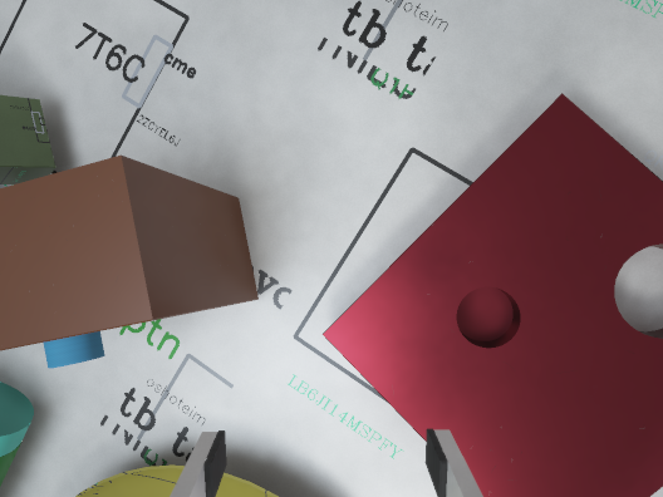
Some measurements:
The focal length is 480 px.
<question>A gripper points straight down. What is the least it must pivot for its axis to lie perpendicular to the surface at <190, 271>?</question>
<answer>approximately 90°</answer>
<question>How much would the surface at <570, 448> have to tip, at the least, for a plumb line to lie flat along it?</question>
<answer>approximately 90°</answer>
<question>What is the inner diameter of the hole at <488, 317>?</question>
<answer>approximately 28 mm</answer>
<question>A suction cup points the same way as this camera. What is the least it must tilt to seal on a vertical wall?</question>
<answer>approximately 79°</answer>
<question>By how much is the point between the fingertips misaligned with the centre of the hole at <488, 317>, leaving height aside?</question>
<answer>approximately 59 mm</answer>
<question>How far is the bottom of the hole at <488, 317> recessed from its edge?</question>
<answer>approximately 19 mm</answer>
